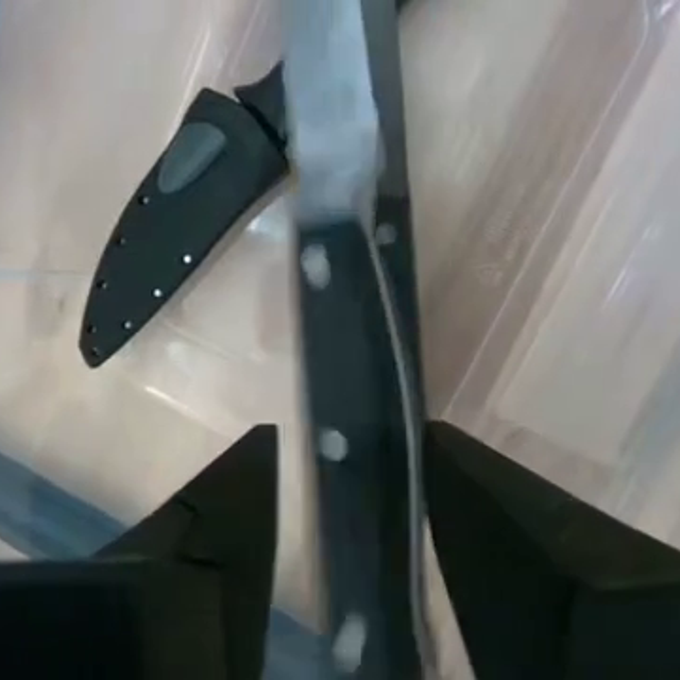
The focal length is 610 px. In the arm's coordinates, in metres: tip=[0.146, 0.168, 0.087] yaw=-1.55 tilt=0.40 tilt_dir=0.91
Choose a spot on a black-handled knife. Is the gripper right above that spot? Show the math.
Black-handled knife: pixel (339, 359)
Where the gripper would land: (360, 452)
Offset right in the picture ≈ -0.003 m
Offset up in the picture ≈ 0.017 m
Picture right, in the arm's axes = (cos(yaw), sin(yaw)) = (cos(-1.55), sin(-1.55)) = (0.021, -1.000)
Picture up, in the arm's axes = (-sin(yaw), cos(yaw)) = (1.000, 0.021)
Move = offset right · picture right + offset up · picture up = -0.003 · (0.021, -1.000) + 0.017 · (1.000, 0.021) = (0.017, 0.003) m
New position = tip + move = (0.146, 0.168) + (0.017, 0.003) = (0.163, 0.171) m
Length of the move = √(0.017² + 0.003²) = 0.017 m
Lined up (within 0.02 m)? 0.017 < 0.02, so yes
